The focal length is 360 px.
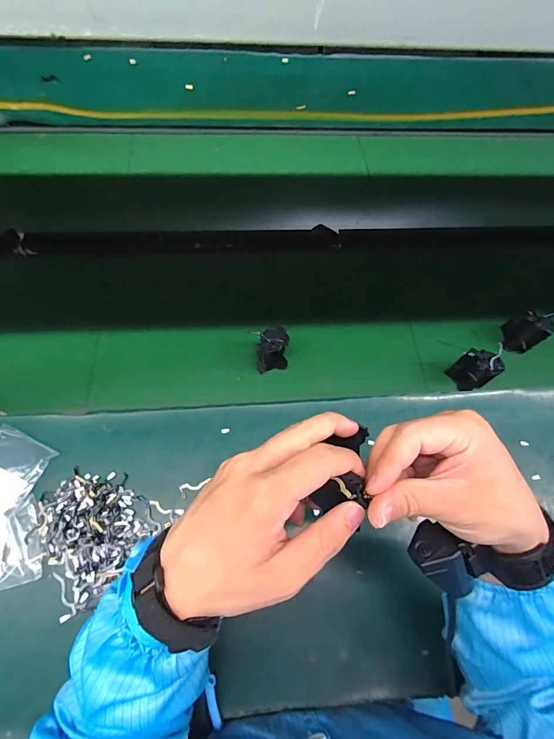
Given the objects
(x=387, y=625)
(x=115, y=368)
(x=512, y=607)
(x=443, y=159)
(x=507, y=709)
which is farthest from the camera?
(x=443, y=159)

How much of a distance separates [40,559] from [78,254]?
18.70 inches

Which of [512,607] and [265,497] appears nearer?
[265,497]

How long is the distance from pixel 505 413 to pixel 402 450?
1.255 ft

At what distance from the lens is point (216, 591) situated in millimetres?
205

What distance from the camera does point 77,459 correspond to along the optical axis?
462 millimetres

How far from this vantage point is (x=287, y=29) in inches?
5.39

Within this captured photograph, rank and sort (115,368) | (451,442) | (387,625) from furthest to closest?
(115,368), (387,625), (451,442)

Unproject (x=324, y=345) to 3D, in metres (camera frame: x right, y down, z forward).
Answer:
(0.077, -0.039, 0.574)

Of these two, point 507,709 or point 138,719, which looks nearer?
point 138,719

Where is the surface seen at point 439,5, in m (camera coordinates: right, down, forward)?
(0.061, -0.137, 0.134)

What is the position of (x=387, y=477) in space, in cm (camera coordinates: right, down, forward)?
(6.9, 6.8, 22.5)

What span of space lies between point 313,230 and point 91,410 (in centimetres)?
49.1

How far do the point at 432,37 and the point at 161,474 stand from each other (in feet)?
1.540

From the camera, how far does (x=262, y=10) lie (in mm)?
130

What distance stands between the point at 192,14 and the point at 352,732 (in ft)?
1.638

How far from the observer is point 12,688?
368mm

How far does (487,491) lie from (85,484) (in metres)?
0.442

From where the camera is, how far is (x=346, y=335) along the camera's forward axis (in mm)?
586

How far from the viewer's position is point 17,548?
41.4 cm

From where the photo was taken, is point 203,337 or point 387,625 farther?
point 203,337

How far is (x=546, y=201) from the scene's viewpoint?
2.935 feet

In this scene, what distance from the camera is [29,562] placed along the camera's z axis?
15.92 inches
